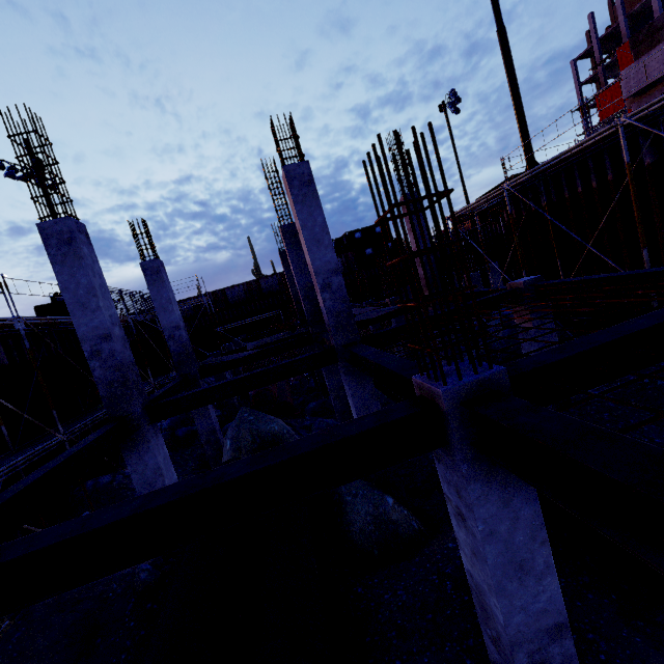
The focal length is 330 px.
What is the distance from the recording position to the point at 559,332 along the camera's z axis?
12469 mm

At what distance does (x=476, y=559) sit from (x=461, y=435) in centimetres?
133

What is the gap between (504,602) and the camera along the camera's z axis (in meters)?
2.90

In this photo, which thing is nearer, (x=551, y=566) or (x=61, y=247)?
(x=551, y=566)

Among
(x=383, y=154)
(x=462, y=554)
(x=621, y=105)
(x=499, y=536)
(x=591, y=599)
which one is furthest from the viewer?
(x=621, y=105)

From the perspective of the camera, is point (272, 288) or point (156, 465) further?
point (272, 288)

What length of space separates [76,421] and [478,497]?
1520 cm

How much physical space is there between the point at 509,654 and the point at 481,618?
47cm

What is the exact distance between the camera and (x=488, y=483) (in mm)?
2812

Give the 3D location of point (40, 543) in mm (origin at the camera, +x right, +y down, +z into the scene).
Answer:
(-2157, 1565, 2461)

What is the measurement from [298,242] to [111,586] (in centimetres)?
1077

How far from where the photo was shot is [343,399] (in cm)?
1290

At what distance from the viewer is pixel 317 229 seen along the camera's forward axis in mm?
7422

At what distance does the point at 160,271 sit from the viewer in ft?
37.9

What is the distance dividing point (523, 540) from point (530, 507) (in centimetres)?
29

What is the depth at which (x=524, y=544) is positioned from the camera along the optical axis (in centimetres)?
290

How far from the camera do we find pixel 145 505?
101 inches

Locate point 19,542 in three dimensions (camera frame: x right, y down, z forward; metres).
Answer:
(-2.43, 1.63, 2.58)

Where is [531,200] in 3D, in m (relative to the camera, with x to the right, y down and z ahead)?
(7.64, -5.02, 12.70)

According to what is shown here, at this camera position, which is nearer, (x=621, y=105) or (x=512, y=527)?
(x=512, y=527)

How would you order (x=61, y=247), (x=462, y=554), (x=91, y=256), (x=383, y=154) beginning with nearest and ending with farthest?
(x=383, y=154) < (x=462, y=554) < (x=61, y=247) < (x=91, y=256)

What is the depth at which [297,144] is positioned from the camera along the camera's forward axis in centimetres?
760

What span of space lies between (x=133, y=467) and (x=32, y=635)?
3237 mm
